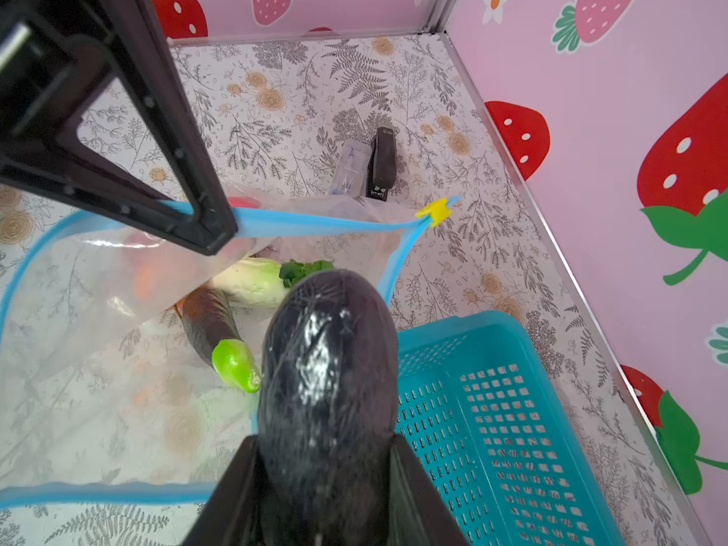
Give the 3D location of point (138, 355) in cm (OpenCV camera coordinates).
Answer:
(-23.9, 8.2, 32.4)

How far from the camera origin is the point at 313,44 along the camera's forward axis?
546 millimetres

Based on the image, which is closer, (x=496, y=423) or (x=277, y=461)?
(x=277, y=461)

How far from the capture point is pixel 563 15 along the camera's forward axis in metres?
0.484

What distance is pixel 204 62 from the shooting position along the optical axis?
473 mm

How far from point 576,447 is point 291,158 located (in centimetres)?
43.5

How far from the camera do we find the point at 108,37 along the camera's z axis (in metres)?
0.076

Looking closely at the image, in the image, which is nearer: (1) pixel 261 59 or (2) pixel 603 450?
(2) pixel 603 450

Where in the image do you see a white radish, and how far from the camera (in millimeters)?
(252, 282), 305 millimeters

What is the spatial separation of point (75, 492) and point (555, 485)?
0.437m

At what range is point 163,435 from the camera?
309mm

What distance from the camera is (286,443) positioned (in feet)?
0.247

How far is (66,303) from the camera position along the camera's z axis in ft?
1.049

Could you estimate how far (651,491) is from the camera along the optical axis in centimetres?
43.8

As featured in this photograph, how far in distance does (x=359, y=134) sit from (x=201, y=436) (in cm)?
42.9

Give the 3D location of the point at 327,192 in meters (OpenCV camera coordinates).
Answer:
(-0.053, -0.106, 0.456)

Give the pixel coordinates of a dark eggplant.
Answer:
(210, 323)

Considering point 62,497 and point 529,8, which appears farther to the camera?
point 529,8

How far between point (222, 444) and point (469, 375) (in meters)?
0.274
